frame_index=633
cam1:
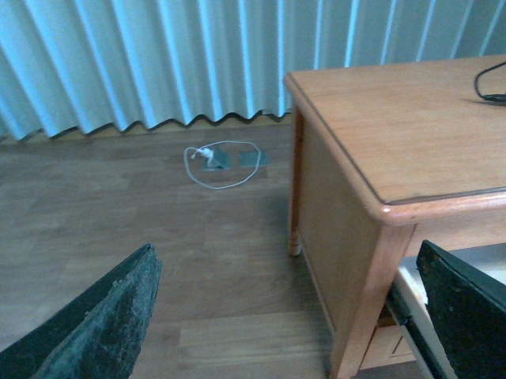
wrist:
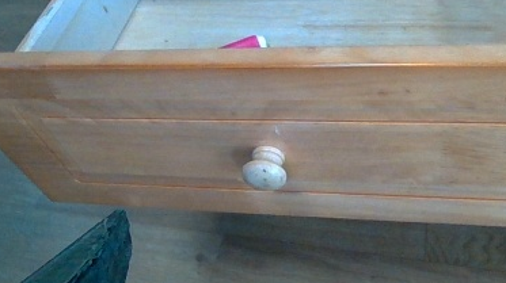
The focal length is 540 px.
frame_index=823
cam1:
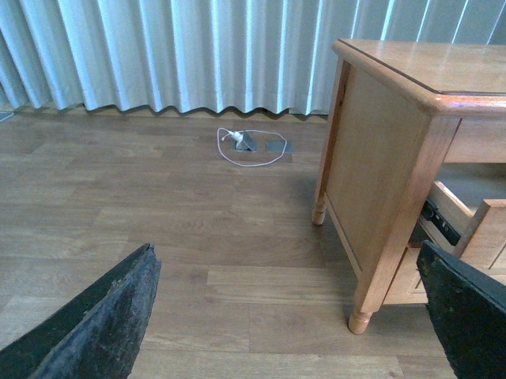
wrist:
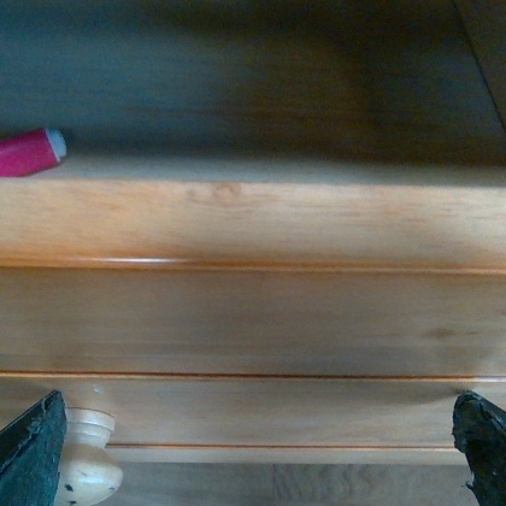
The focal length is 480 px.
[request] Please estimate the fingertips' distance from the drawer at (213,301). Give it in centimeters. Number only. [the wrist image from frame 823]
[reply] 4.0
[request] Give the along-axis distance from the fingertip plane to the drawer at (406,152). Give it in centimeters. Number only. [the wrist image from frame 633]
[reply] 15.9
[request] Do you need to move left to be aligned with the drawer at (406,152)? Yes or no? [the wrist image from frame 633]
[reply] No
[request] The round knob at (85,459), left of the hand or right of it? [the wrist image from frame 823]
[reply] left
